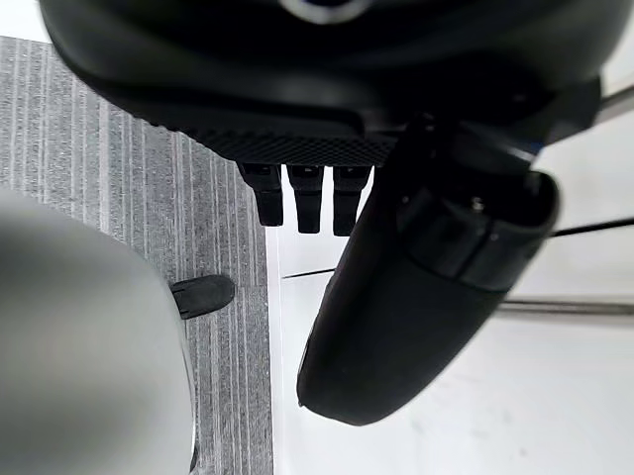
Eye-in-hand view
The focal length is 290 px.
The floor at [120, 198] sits 509 mm from the camera.
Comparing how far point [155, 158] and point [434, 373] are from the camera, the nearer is point [434, 373].
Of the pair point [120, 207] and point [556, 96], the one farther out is point [120, 207].
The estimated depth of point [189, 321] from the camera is 535 mm.
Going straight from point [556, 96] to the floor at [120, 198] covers 617 mm.
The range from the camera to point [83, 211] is 487 mm.
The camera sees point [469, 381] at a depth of 155 mm.
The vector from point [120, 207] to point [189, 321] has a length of 231 mm.
